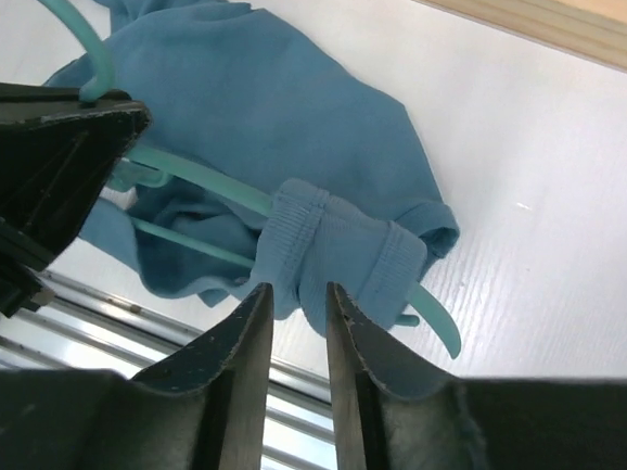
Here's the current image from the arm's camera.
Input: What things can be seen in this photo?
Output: blue garment, green hanger, black grippers, white surface, wooden edge, metal rails
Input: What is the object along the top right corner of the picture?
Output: It is a light brown edge that looks like wood.
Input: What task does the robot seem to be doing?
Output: putting a garment on a hanger
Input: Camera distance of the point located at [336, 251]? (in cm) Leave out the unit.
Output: 19.6
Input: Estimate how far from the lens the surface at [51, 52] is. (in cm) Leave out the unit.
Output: 35.6
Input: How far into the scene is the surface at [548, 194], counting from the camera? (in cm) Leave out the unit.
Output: 31.8
